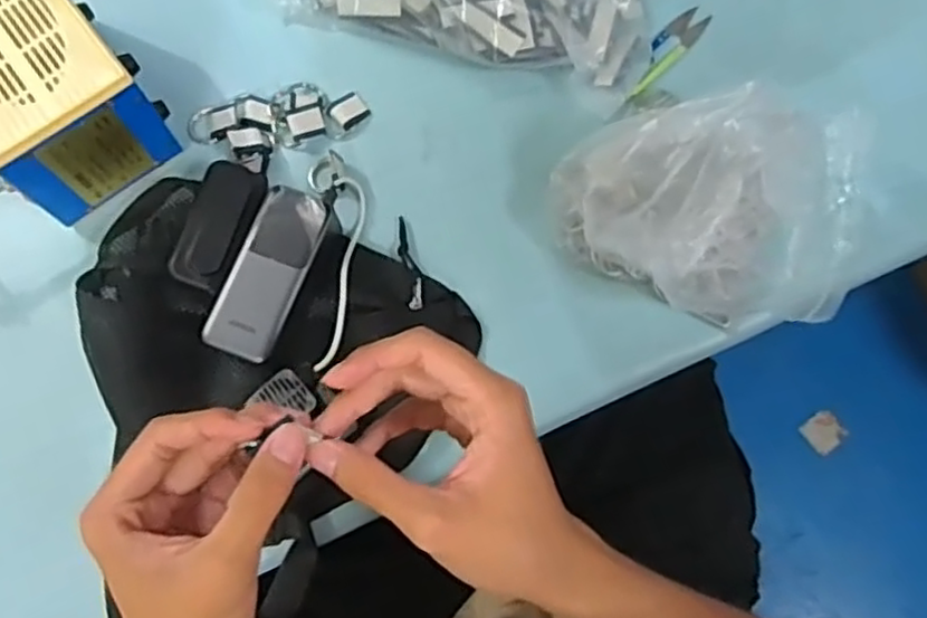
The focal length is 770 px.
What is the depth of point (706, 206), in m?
0.48
